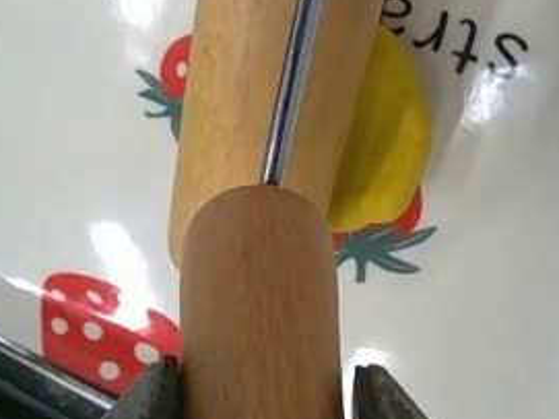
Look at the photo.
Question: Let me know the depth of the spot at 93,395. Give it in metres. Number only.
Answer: 0.346

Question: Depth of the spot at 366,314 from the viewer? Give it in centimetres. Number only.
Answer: 26.7

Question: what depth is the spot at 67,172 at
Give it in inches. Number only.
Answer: 11.6

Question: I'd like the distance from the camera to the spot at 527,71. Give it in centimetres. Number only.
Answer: 21.4

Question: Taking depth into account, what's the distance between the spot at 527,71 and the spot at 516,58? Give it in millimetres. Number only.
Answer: 4

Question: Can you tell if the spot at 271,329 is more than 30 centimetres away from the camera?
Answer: no

